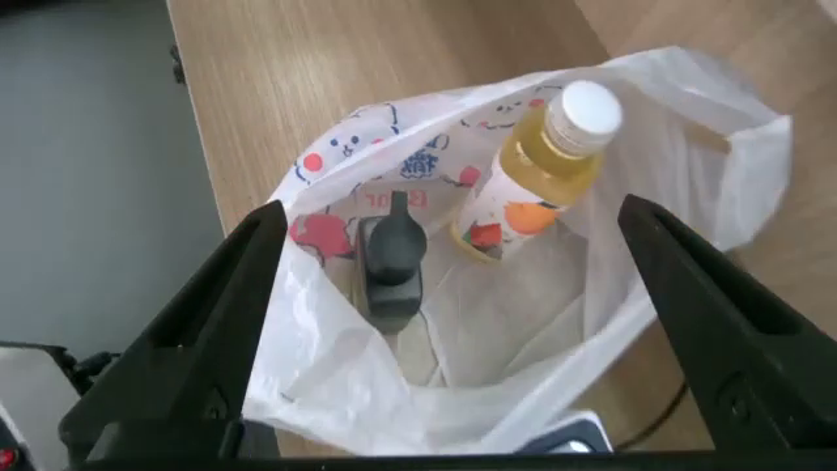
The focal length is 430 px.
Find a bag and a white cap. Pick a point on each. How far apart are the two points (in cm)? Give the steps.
Bag: pixel (544, 314), depth ≈ 37.5 cm
White cap: pixel (582, 123), depth ≈ 23.4 cm
Offset in the image plane ≈ 13.3 cm
Depth offset = 37.5 − 23.4 = 14.1 cm
Distance = √(offset in the image plane² + depth offset²) = √(13.3² + 14.1²) = 19.4 cm
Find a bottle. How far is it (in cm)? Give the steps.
Pixel: (547, 158)
Edge pixels: (502, 146), (578, 197)
Apparent size = √((578 − 502)² + (197 − 146)²) = 92 px
Real size ≈ 5.9 cm
Depth = focal length × real size ÷ apparent size = 430 × 5.9 ÷ 92 = 27.6 cm
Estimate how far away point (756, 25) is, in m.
0.38
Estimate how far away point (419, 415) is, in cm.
22.9
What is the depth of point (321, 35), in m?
0.46
